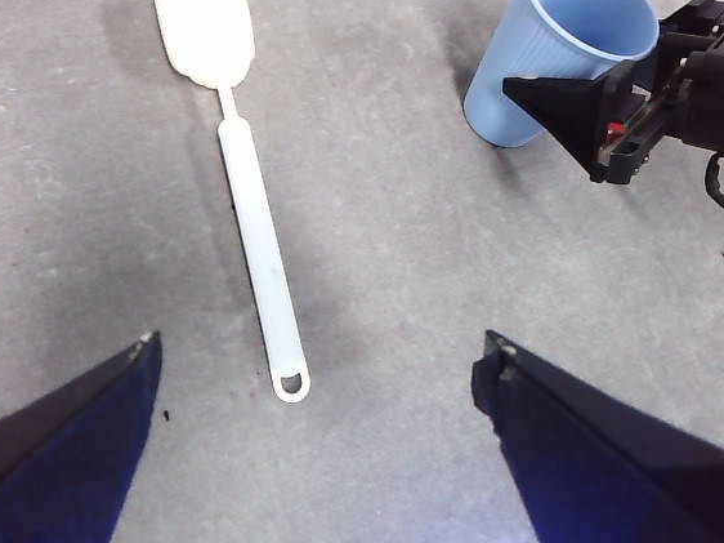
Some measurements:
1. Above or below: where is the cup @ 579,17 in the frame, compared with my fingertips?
above
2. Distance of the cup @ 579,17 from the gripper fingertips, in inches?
13.5
